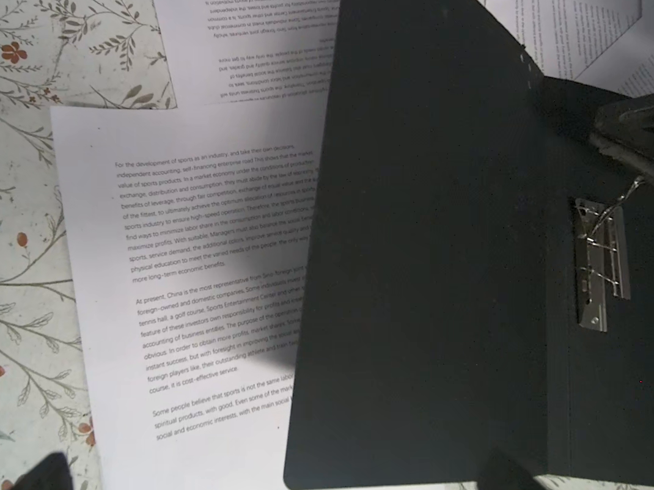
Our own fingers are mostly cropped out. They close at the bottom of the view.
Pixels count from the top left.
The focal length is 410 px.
<question>Forward distance along the tool axis, fingertips to the folder at <454, 360>? Answer in mm. Tell me briefly.</question>
<answer>The folder at <454, 360> is 122 millimetres ahead.</answer>
<question>How far must the end effector move forward until its tips are level with the metal clip at <601, 243>? Answer in mm. Tell me briefly.</question>
<answer>Around 240 millimetres forward.</answer>
<question>what sideways move puts the gripper in line with the metal clip at <601, 243>? Answer in mm. Tell me briefly.</question>
<answer>My estimate is 276 millimetres right.</answer>
